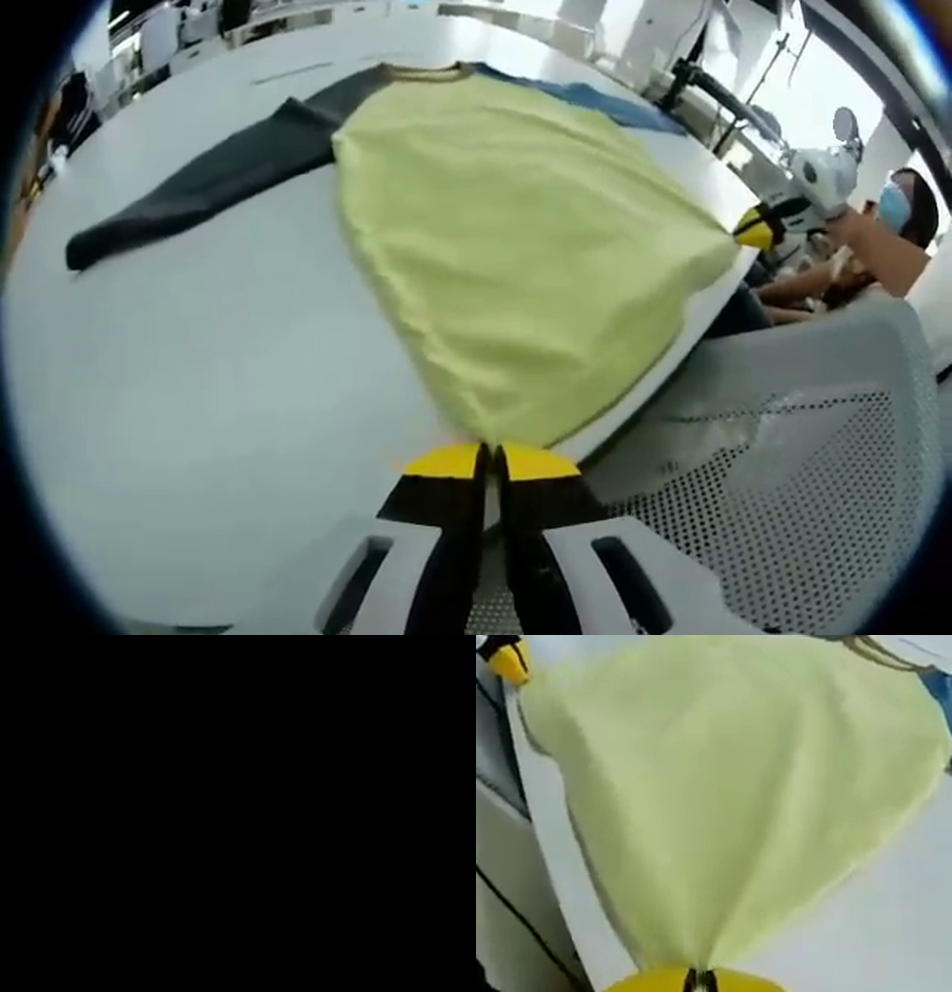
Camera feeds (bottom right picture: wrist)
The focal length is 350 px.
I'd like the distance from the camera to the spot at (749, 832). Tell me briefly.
In camera coordinates, the spot at (749, 832) has a depth of 168 mm.

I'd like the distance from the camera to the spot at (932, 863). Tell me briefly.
In camera coordinates, the spot at (932, 863) has a depth of 156 mm.

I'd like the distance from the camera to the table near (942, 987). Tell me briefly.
In camera coordinates, the table near (942, 987) has a depth of 109 mm.

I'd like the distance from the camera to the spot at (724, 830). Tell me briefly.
In camera coordinates, the spot at (724, 830) has a depth of 169 mm.

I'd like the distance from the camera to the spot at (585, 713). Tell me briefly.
In camera coordinates, the spot at (585, 713) has a depth of 258 mm.

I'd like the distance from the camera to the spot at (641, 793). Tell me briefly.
In camera coordinates, the spot at (641, 793) has a depth of 189 mm.

